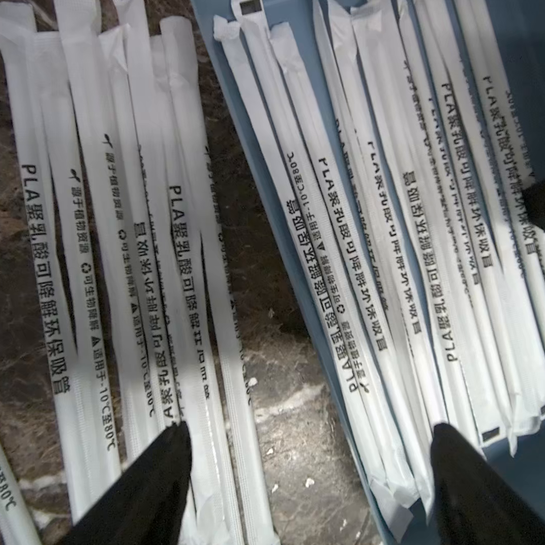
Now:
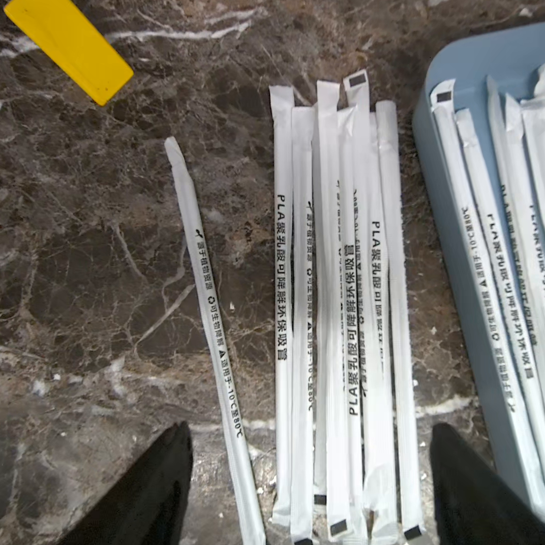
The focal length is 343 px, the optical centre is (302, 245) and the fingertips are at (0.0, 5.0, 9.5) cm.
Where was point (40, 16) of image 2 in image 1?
out of view
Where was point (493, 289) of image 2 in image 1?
[335, 251]
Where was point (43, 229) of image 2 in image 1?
out of view
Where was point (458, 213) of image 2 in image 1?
[279, 162]
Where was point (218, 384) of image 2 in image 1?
out of view
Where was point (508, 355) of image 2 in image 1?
[358, 327]
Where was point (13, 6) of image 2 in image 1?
out of view
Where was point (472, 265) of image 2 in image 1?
[301, 227]
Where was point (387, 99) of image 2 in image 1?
[177, 15]
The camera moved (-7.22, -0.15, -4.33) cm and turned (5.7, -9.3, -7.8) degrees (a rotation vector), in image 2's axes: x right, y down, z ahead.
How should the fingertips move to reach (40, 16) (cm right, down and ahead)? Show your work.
Same point in image 1: out of view, so can't triangulate
Depth ≈ 18.2 cm
Right of the camera ≈ -13.9 cm
Down from the camera ≈ -11.5 cm
From the fingertips = (right, down, depth) - fingertips = (-13.9, -11.5, 18.2) - (0.0, 5.0, 9.5) = (-13.9, -16.5, 8.7) cm
Is that point where the fingertips would close? no
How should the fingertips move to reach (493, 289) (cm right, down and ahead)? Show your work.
Same point in image 1: (335, 251)
Lens distortion: small
With the camera's turn undone = (335, 251) rotated by (-5.7, 9.3, 7.8) degrees = (389, 294)
Shift in x = 389 - 493 = -104 px
Pixels from centre = 389 - 302 = 87 px
Depth = (focal length · move right - pixels from centre · move ahead) / shift = (343 · (-7.22) - 87 · (-4.33)) / (-104) = (-2476.46 - (-376.71)) / (-104) = -2099.75 / (-104) = 20.2 cm
Right of the camera ≈ 11.3 cm
Down from the camera ≈ 2.4 cm
From the fingertips = (right, down, depth) - fingertips = (11.3, 2.4, 20.2) - (0.0, 5.0, 9.5) = (11.3, -2.6, 10.7) cm
Is that point where the fingertips would close? no
